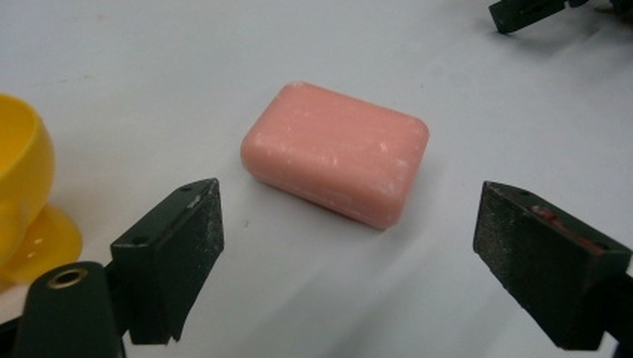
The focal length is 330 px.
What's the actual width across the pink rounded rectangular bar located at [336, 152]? approximately 2.9 in
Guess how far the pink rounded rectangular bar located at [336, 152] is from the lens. approximately 5.4 in
